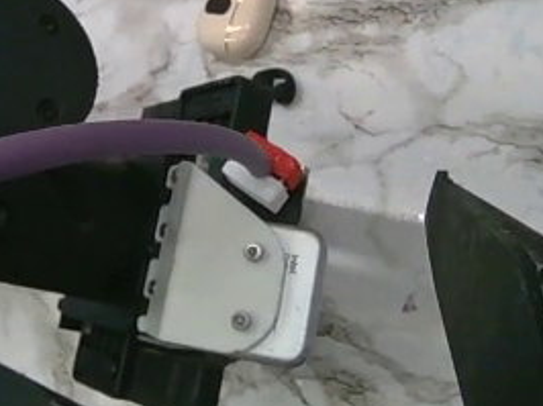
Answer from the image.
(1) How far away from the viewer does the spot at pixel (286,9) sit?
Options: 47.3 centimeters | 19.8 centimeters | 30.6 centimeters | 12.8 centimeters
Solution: 47.3 centimeters
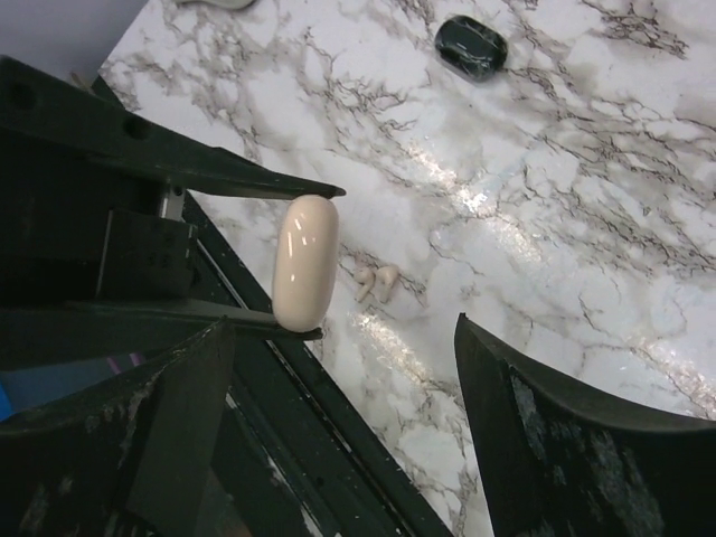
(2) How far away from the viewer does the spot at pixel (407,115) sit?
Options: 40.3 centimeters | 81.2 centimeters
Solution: 40.3 centimeters
